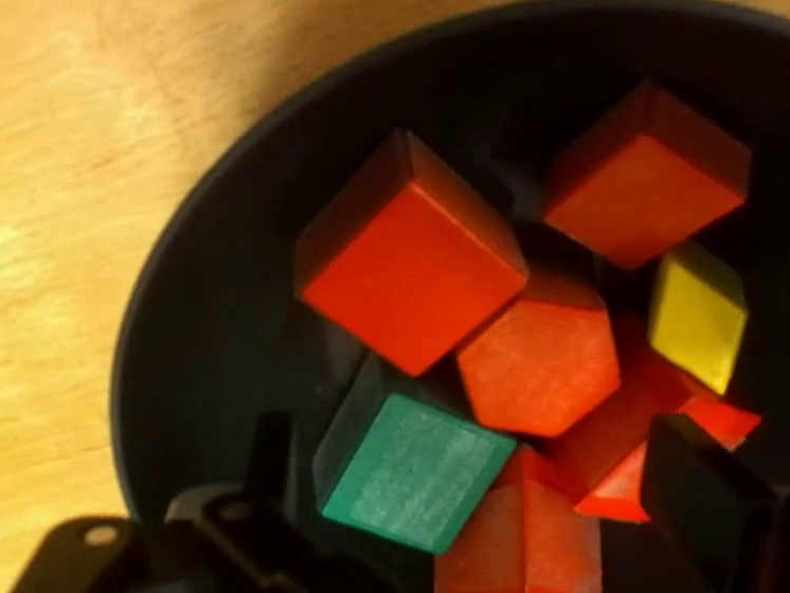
- What does the six-sided red block at [542, 365] measure across?
- It measures about 40mm.
- In this image, is the small yellow block at [701, 318] narrower than 40mm? Reply YES or NO.
- YES
- dist the green block at [416, 473] to the large red block at [414, 276]?
- Around 54mm.
- Set the gripper width for the large red block at [414, 276]: how wide is it?
- My estimate is 43mm.
